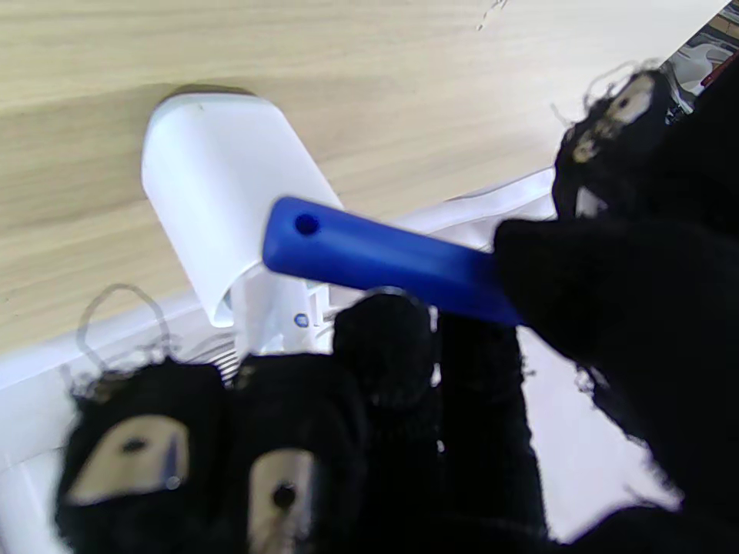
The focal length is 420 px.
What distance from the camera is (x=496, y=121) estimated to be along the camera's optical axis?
1.682 feet

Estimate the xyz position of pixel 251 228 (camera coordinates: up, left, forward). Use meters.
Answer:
(0.025, 0.060, 0.221)

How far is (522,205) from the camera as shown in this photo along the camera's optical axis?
850 millimetres

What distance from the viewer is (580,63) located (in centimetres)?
48.4

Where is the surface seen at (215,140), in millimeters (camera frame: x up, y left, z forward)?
(75, 84, 238)

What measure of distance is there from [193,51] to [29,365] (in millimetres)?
379

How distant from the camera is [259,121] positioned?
10.18 inches

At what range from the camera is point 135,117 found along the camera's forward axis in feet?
0.783

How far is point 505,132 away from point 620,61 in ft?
0.568

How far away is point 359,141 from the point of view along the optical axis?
1.288 feet

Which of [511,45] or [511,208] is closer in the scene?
[511,45]

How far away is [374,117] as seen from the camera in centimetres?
36.8

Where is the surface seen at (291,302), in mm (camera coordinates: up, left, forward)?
(-13, 40, 218)

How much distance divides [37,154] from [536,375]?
26.52 inches

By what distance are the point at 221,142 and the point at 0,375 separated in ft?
1.205

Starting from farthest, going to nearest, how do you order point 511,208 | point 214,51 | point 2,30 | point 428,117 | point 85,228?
1. point 511,208
2. point 428,117
3. point 85,228
4. point 214,51
5. point 2,30

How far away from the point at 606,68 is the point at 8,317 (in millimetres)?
693

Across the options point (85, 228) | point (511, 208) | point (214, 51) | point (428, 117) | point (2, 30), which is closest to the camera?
point (2, 30)

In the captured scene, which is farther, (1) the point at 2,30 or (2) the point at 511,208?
(2) the point at 511,208

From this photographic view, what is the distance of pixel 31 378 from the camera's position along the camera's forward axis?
1.421 ft

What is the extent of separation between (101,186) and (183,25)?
0.390 ft

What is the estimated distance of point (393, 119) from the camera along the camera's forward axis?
38.8 cm

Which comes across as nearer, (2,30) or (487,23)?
(2,30)
